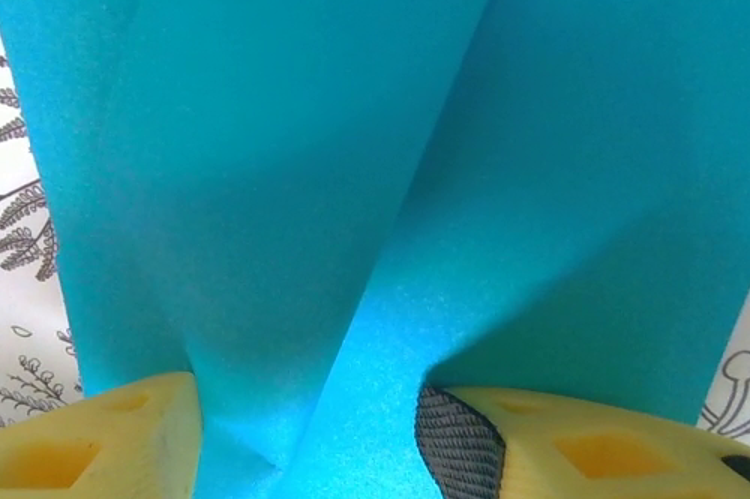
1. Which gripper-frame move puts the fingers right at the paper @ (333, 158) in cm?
Go 0.0 cm to the right, 4.3 cm up and 0.4 cm back.
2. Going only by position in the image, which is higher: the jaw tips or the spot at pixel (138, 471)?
In the image, the jaw tips appear higher than the spot at pixel (138, 471).
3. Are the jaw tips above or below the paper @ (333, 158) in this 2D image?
In the 2D image, the jaw tips are below the paper @ (333, 158).
